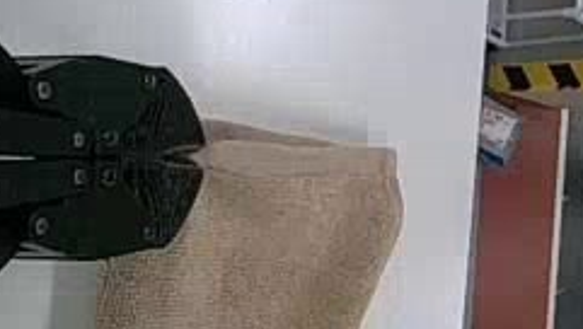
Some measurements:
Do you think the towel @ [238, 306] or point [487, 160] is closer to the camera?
towel @ [238, 306]
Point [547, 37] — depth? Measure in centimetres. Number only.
178
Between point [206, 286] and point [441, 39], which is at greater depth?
point [441, 39]
